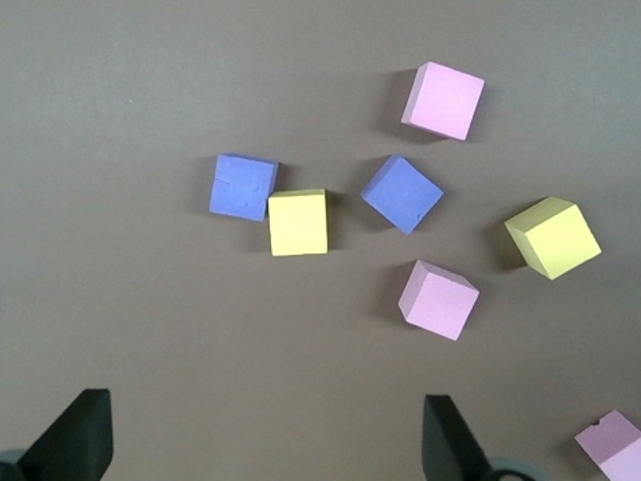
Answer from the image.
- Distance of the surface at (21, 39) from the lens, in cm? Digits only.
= 58.0
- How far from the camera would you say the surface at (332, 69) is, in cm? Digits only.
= 58.7
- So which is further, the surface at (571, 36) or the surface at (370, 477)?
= surface at (370, 477)
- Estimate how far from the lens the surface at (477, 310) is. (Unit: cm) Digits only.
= 64.0
